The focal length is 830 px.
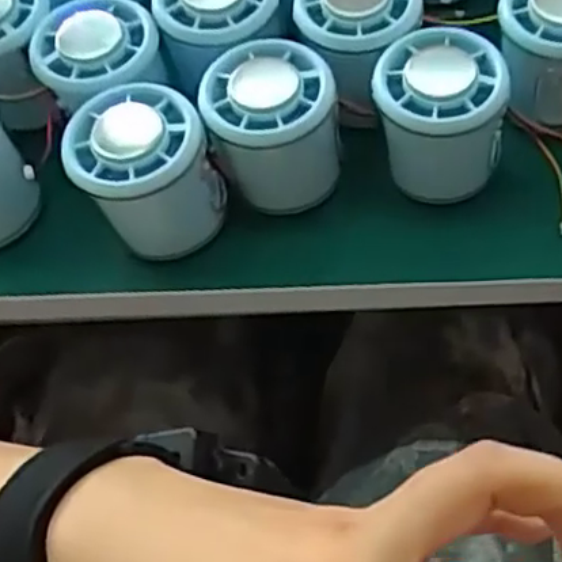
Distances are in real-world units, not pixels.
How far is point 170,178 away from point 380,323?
0.770 ft

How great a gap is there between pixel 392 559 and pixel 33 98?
285 mm

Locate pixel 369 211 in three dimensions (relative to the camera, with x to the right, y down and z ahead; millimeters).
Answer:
(43, -33, 399)

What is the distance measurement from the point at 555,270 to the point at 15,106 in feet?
0.856

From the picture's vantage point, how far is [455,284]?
0.364 meters

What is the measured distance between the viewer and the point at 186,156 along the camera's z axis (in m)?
0.358

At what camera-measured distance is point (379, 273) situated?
0.374 metres

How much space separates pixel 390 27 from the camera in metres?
0.365

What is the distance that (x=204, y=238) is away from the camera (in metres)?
0.391

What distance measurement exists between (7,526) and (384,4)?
25.8cm

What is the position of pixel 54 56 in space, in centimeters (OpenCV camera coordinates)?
(-9.7, -9.7, 39.0)

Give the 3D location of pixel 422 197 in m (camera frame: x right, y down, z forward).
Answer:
(0.067, -0.039, 0.386)

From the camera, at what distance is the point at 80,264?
445 mm

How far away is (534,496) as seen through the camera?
0.214m

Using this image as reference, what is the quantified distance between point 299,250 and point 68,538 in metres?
0.185

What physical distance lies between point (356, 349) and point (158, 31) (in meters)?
0.252

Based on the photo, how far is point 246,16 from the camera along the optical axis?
38.4 cm

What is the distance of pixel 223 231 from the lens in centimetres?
39.6
